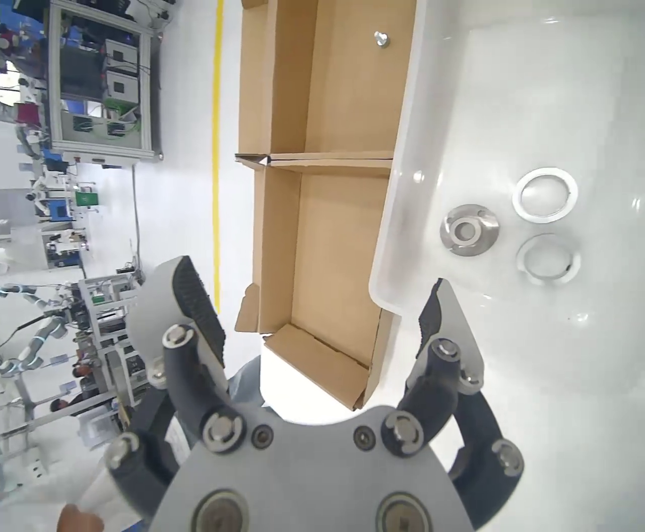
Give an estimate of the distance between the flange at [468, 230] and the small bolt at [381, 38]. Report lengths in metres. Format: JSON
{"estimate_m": 0.249}
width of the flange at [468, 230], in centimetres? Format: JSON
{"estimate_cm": 5.4}
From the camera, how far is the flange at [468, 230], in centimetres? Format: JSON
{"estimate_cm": 24.4}
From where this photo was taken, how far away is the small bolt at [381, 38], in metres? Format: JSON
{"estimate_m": 0.270}
